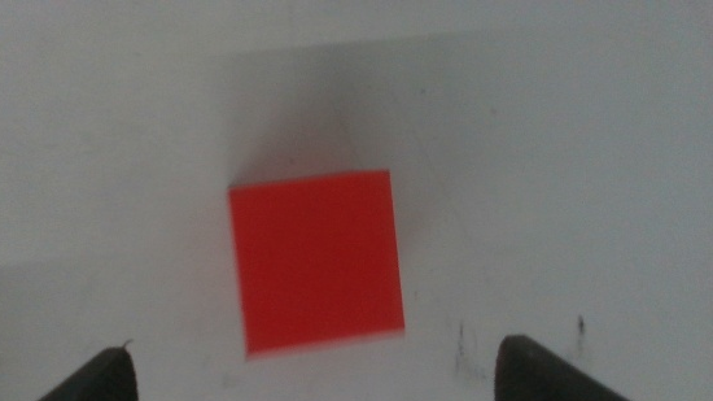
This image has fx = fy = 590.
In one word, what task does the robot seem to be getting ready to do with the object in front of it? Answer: Grasping
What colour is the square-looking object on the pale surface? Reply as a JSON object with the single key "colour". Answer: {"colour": "red"}
how wide the red cube @ column 316, row 260 is? I need it in millimetres. Digits only. Answer: 50
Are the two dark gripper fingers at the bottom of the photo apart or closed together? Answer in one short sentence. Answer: The gripper fingers are apart.
